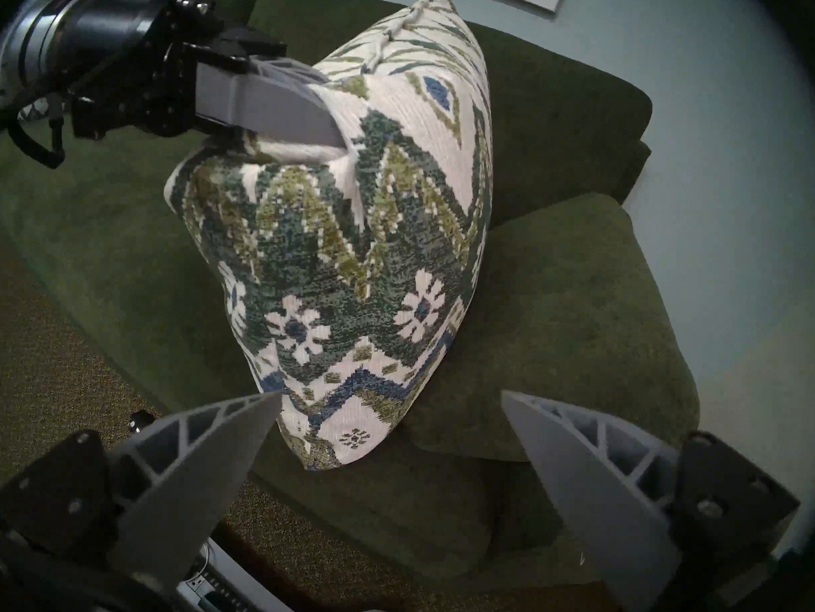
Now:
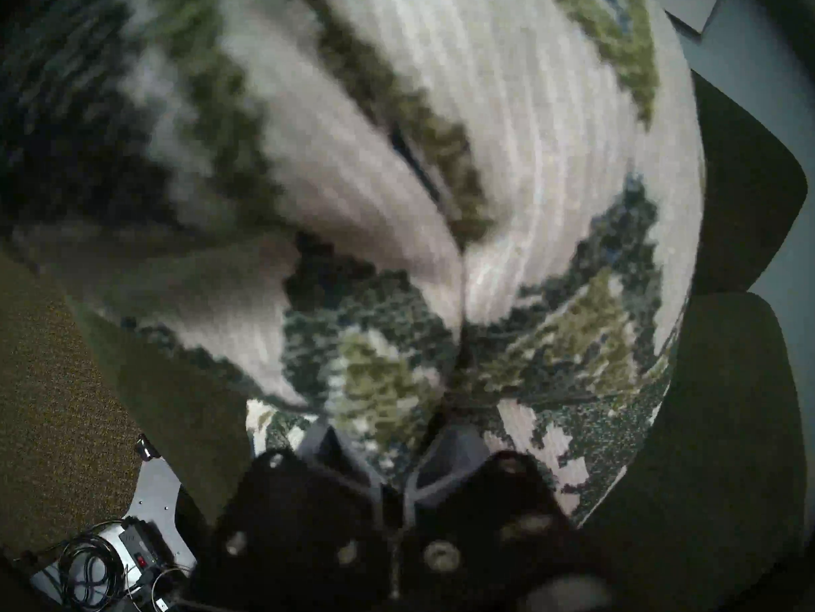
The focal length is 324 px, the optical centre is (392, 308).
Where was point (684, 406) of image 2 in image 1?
[525, 260]
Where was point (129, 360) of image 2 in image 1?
[129, 313]
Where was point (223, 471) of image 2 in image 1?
[213, 370]
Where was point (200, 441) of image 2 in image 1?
[193, 355]
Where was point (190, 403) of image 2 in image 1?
[182, 331]
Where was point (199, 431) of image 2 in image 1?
[191, 348]
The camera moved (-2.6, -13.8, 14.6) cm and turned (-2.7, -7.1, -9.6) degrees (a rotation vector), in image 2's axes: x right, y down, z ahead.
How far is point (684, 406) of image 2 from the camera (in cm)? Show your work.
In image 1: (525, 260)
Lens distortion: too large to triangulate
Estimated depth ~ 25.1 cm
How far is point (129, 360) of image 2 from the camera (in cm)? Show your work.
In image 1: (129, 313)
Lens distortion: too large to triangulate
Estimated depth ~ 34.5 cm
